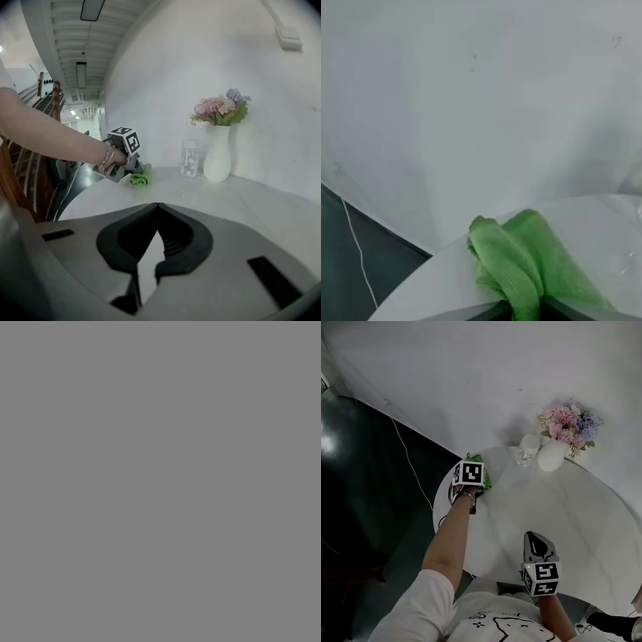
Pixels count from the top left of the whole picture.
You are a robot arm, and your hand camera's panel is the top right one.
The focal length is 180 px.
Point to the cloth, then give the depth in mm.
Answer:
(531,268), 95 mm

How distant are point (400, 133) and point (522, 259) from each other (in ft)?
1.816

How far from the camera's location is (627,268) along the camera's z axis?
0.337ft

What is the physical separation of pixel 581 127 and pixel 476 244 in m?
0.282

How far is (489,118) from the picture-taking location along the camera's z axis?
38.5cm

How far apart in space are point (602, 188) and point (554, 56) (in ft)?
0.861

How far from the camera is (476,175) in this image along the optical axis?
1.517 ft

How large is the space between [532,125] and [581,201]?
19.3 centimetres

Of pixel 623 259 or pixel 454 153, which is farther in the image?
pixel 454 153

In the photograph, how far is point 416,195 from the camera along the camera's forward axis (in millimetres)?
649

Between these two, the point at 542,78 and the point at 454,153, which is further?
the point at 454,153

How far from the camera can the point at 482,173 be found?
1.476 ft

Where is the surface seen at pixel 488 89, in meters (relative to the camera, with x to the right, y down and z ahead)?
(0.010, -0.140, 0.364)

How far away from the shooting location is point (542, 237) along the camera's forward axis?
11.6 centimetres

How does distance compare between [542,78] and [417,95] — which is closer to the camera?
[542,78]

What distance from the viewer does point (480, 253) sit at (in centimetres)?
10.5

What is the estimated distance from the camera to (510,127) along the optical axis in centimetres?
36.8

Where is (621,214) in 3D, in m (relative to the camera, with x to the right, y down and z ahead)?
(0.170, 0.059, 0.167)
